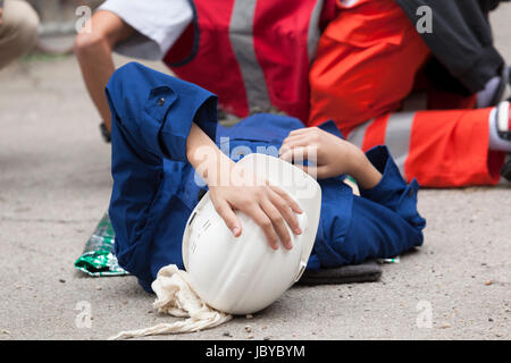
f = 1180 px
**Determine the physical width of the white hard hat.**
~0.25 m

**Not the pixel distance, the real one: how far is the green plastic object @ (100, 252) from the blue sleeve @ (147, 148)?**
~0.41 m

**For a two-finger grasp, how wide is the blue sleeve @ (147, 148)?**
~0.16 m

**The white hard hat or the green plastic object, which one's closer?**
The white hard hat

**Estimate the camera's range to the blue sleeve @ (147, 148).**
~1.88 m

